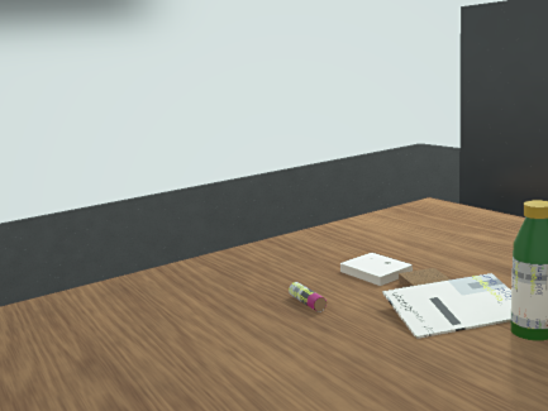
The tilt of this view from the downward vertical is 76 deg.
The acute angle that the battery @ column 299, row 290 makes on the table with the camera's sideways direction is 63 deg.
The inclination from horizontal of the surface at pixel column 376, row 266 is 0 deg.
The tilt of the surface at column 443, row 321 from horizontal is 9 deg.
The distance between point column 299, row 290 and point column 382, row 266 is 6.1 in.
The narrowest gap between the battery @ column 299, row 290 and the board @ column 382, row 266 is 3.9 in.
